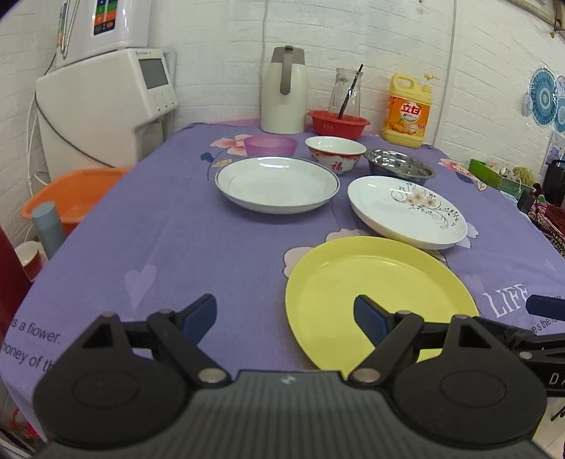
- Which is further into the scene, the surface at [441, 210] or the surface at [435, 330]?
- The surface at [441, 210]
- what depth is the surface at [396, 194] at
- ~39.8 centimeters
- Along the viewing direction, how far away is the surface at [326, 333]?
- ~19.5 centimeters
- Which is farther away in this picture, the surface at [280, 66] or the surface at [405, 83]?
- The surface at [405, 83]
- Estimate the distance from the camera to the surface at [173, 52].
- ~63.2 centimeters
